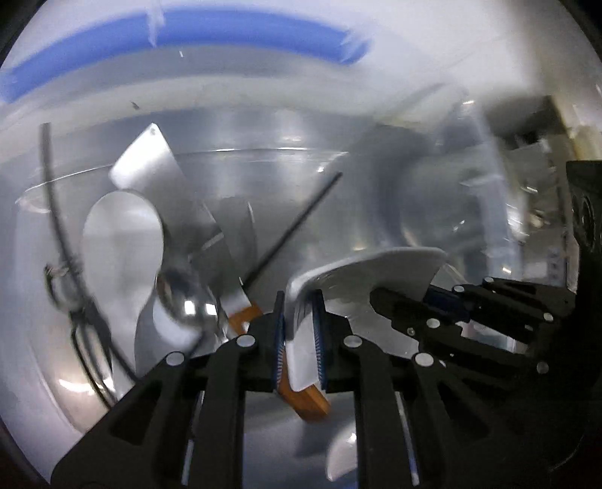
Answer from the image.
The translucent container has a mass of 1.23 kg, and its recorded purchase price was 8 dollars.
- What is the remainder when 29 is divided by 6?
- The remainder is 5.
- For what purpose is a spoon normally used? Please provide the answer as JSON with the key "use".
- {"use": "scooping, stirring or eating food"}
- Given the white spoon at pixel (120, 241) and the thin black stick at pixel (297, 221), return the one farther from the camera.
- The thin black stick
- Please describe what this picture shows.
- A black robotic gripper is positioned over a translucent container holding metal utensils and thin dark rods, with a curved white object at its jaws.
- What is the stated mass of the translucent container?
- 1.23 kg
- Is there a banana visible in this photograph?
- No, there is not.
